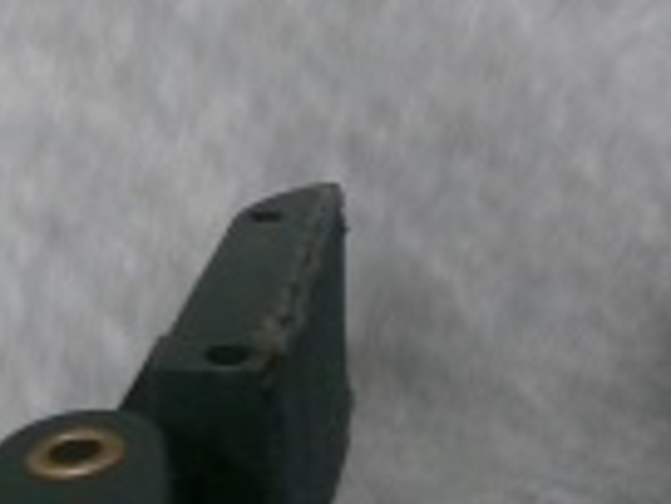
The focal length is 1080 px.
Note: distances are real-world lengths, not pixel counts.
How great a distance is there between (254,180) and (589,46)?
0.168ft

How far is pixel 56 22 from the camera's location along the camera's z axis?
0.159m

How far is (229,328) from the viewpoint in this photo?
0.266 ft

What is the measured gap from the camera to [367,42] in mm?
154

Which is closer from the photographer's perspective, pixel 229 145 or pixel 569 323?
pixel 569 323

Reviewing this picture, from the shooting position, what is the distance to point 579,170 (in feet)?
0.462

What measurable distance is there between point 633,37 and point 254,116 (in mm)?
56

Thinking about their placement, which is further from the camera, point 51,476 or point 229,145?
point 229,145

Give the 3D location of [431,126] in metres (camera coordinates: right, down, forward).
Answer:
(0.014, -0.018, 0.150)

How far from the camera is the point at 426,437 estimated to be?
127 mm

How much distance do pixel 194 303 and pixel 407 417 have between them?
0.051m

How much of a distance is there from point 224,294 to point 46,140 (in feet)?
0.252

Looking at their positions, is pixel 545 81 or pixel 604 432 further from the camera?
pixel 545 81

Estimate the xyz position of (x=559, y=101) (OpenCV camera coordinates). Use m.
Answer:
(0.032, -0.021, 0.148)

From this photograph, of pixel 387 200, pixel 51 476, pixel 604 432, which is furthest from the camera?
pixel 387 200

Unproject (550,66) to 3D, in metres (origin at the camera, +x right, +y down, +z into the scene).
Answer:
(0.031, -0.026, 0.149)

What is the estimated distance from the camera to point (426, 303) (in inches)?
5.38

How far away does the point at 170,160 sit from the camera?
0.504 feet

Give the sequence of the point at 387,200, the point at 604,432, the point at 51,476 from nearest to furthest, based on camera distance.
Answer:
the point at 51,476 < the point at 604,432 < the point at 387,200

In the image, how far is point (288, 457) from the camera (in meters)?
0.080

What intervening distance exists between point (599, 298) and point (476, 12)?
0.156 feet

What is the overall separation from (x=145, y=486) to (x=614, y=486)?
0.066 m

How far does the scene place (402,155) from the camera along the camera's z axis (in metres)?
0.149
